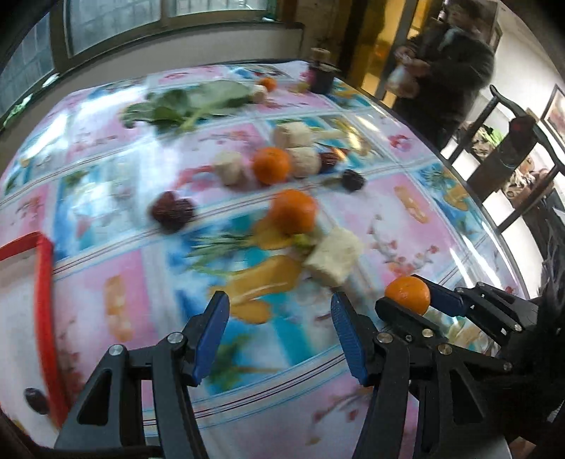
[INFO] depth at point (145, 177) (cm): 19
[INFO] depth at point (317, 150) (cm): 23
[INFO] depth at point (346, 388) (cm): 12
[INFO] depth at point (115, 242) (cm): 15
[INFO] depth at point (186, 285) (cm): 14
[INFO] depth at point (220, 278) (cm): 15
